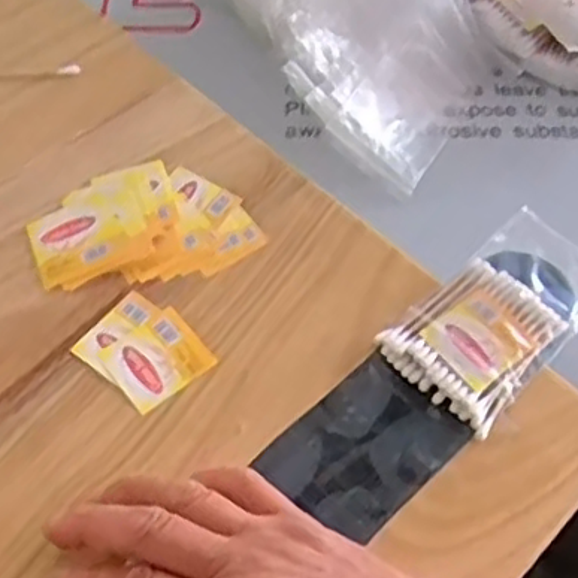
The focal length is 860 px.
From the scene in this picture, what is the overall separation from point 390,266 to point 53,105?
0.21 metres

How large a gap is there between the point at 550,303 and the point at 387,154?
15.7 cm

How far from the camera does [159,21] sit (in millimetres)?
609

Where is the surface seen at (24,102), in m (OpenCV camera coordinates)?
(-0.151, -0.107, 0.488)

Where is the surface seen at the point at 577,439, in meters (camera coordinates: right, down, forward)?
(0.131, 0.069, 0.392)

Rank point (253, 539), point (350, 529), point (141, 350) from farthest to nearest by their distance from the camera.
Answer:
1. point (141, 350)
2. point (350, 529)
3. point (253, 539)

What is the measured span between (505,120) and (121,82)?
9.99 inches

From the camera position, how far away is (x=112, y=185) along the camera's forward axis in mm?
456

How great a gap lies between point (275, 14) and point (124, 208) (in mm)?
187

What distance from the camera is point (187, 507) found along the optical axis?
33.9 centimetres

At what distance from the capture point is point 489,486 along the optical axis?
1.247 ft

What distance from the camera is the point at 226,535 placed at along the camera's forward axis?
332 millimetres

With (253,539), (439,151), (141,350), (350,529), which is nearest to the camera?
(253,539)

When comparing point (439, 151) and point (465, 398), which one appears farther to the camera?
point (439, 151)

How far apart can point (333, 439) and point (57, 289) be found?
0.16 metres

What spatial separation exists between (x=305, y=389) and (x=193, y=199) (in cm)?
12.6

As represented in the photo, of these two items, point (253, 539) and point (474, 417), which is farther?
point (474, 417)

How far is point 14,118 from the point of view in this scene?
48.1 centimetres

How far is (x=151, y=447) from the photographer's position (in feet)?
1.26

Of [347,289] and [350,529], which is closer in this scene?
[350,529]

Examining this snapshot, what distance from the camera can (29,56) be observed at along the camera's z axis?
513 mm

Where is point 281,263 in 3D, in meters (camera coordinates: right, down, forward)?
(-0.004, -0.013, 0.440)

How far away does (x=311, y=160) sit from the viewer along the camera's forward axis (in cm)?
53.6
